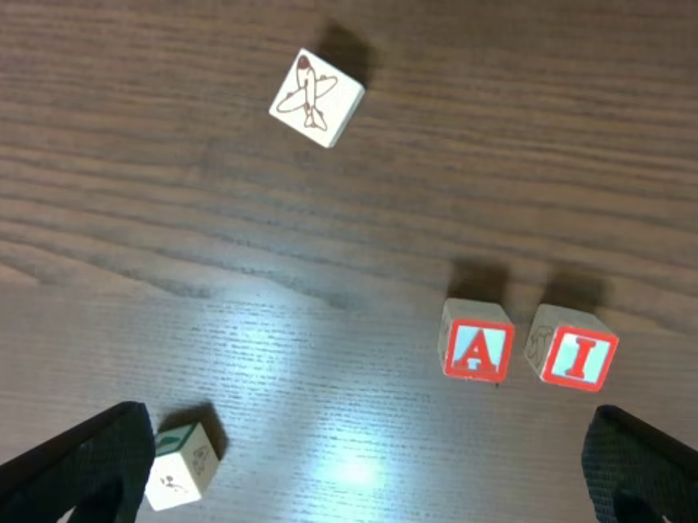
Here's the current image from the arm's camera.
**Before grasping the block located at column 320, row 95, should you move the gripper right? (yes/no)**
no

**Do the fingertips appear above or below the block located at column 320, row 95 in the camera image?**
In the camera image, the fingertips are below the block located at column 320, row 95.

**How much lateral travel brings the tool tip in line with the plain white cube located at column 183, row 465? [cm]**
Around 9.4 cm to the left.

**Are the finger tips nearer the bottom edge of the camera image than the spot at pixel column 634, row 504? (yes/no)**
No.

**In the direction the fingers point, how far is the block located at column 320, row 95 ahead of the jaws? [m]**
About 0.138 m, forward only.

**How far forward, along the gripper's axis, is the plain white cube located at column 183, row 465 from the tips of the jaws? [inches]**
4.1 in from the fingertips.

